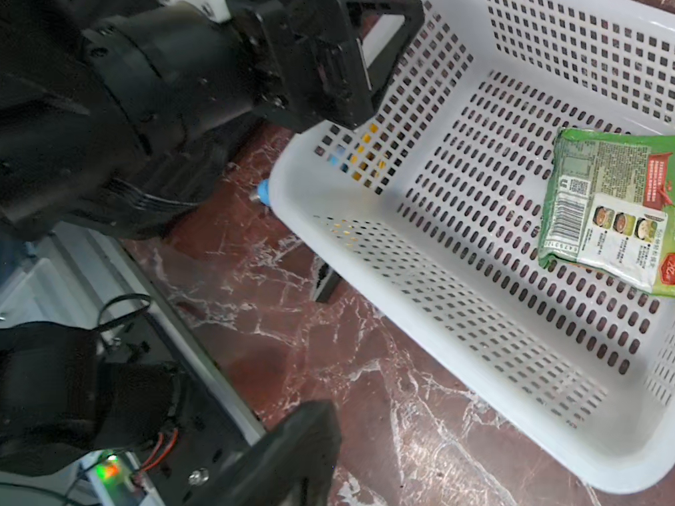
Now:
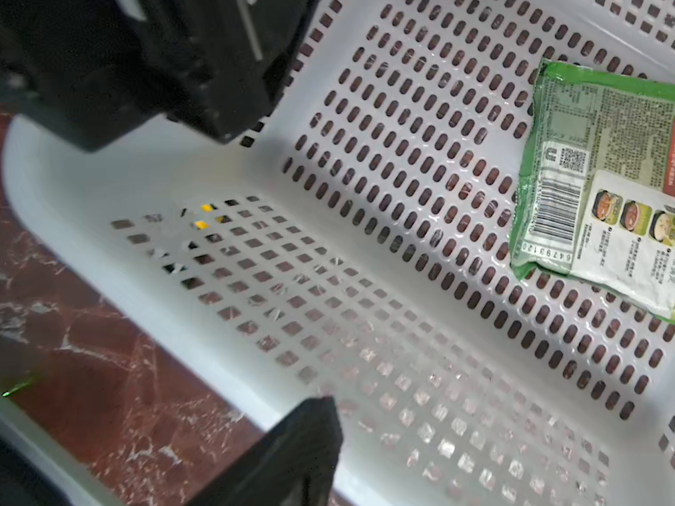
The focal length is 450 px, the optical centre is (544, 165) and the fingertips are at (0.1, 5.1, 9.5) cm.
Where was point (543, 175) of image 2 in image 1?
[559, 196]
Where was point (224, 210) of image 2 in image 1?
[363, 225]
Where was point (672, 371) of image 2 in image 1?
[655, 332]
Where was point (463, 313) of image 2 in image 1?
[507, 297]
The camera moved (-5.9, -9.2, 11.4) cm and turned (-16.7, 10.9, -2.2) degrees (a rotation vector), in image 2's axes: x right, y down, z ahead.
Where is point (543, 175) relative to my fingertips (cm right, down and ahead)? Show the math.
Same point in image 1: (559, 196)
Lens distortion: small
With the camera's turn undone = (559, 196) rotated by (16.7, -10.9, 2.2) degrees = (473, 61)
Disparity in y = 61 − 175 = -114 px
Pixels from centre = 61 − 165 = -104 px
Depth = (focal length × move down − pixels from centre × move ahead) ÷ disparity = (450 × (-9.2) − (-104) × 11.4) ÷ (-114) = (-4140 − (-1185.6)) ÷ (-114) = -2954.4 ÷ (-114) = 25.9 cm
Right of the camera = (x − centre x) × depth ÷ focal length = (543 − 544) × 25.9 ÷ 450 = -0.1 cm
Down from the camera = (y − centre y) × depth ÷ focal length = (175 − 165) × 25.9 ÷ 450 = 0.6 cm
Offset = (right, down, depth) − fingertips = (-0.1, 0.6, 25.9) − (0.1, 5.1, 9.5) = (-0.2, -4.5, 16.4) cm
Would closing now pinch that exact spot? no
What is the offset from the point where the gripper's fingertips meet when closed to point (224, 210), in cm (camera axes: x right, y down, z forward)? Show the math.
Same point in image 1: (363, 225)
Lens distortion: small
With the camera's turn undone = (363, 225) rotated by (16.7, -10.9, 2.2) degrees = (252, 82)
Disparity in y = 82 − 210 = -128 px
Pixels from centre = 82 − 165 = -83 px
Depth = (focal length × move down − pixels from centre × move ahead) ÷ disparity = (450 × (-9.2) − (-83) × 11.4) ÷ (-128) = (-4140 − (-946.2)) ÷ (-128) = -3193.8 ÷ (-128) = 25.0 cm
Right of the camera ≈ -17.8 cm
Down from the camera ≈ 2.3 cm
Offset = (right, down, depth) − fingertips = (-17.8, 2.3, 25.0) − (0.1, 5.1, 9.5) = (-17.9, -2.8, 15.5) cm
Would closing now pinch that exact spot? no
